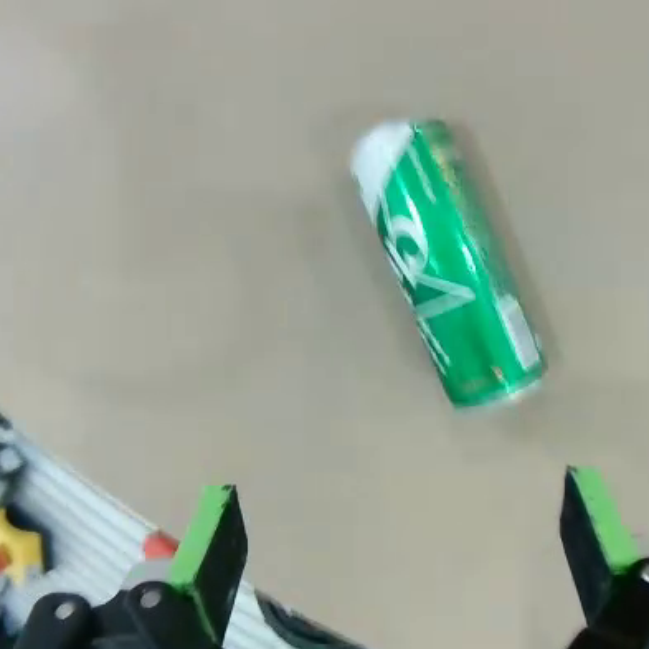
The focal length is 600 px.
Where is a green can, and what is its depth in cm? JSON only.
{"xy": [416, 192], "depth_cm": 26.5}
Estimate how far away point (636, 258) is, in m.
0.279
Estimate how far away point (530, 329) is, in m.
0.275
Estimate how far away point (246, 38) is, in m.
0.340
